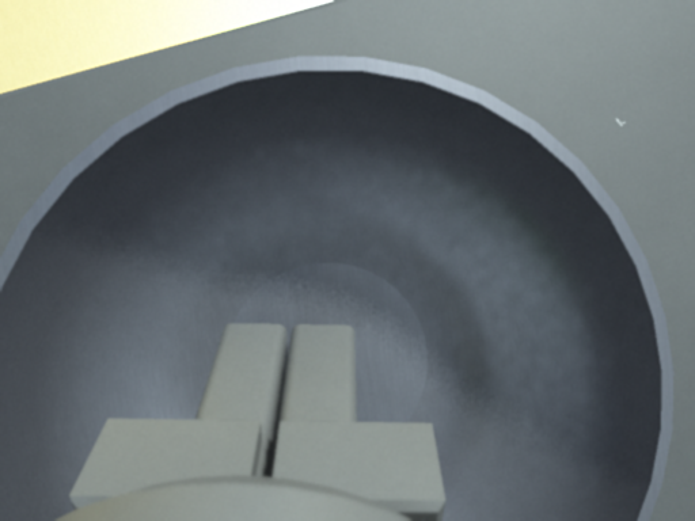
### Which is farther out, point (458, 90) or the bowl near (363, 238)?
bowl near (363, 238)

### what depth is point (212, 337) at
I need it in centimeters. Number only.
16.8

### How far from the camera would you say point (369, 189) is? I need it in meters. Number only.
0.161

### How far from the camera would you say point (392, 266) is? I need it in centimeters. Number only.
17.2

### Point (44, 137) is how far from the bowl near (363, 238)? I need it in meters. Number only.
0.101

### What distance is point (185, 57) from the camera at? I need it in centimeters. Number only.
16.6

